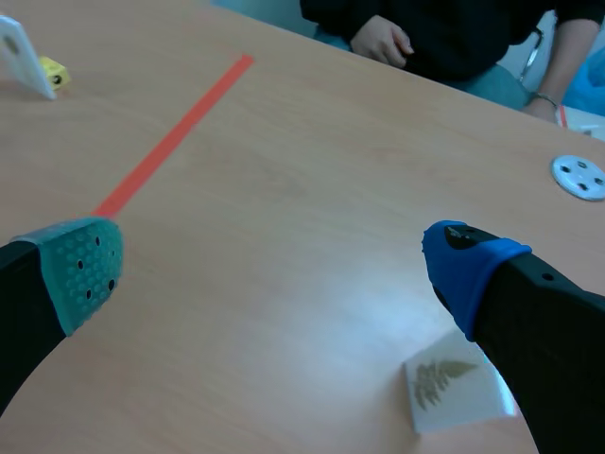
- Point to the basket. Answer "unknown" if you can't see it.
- unknown
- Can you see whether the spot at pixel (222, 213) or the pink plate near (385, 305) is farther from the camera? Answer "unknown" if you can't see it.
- unknown
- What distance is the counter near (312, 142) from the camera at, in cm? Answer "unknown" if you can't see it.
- Roughly 44.9 cm
